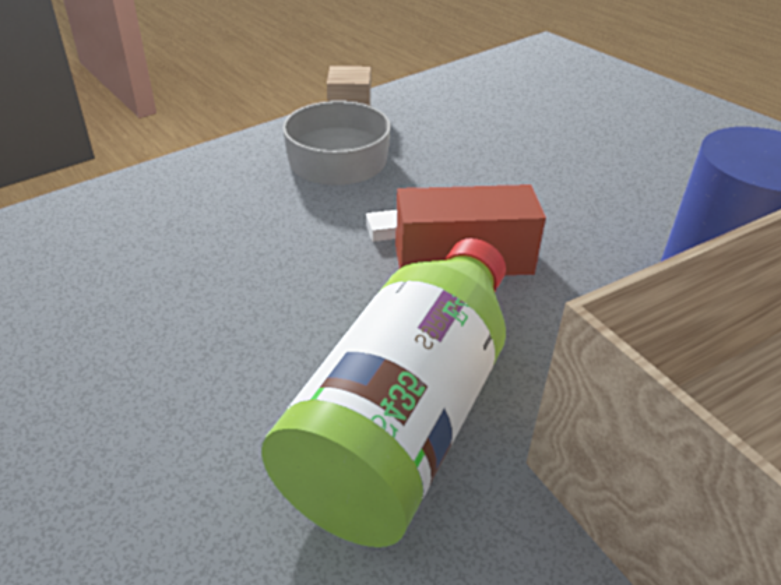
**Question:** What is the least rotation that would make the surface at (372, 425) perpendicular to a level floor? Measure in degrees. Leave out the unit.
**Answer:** 70

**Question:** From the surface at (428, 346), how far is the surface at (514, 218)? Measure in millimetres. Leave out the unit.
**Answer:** 131

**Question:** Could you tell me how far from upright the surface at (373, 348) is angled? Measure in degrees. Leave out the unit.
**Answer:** 78

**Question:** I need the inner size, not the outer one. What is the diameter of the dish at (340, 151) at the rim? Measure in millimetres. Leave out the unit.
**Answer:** 73

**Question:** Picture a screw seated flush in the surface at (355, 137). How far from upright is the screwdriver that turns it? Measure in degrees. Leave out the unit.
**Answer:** 1

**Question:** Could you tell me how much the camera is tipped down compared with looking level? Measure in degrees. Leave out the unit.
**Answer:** 41

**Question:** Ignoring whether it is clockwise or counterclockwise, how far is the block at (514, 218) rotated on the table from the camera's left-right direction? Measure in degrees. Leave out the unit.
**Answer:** 5

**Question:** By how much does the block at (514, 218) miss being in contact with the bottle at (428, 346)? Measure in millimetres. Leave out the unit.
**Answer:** 18

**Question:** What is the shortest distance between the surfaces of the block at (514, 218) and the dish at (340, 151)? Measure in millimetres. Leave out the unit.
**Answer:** 72

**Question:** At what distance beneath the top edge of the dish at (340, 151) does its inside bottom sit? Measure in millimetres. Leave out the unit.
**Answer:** 20

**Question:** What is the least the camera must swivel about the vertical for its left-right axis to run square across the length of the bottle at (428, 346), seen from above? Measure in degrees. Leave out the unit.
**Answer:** 25

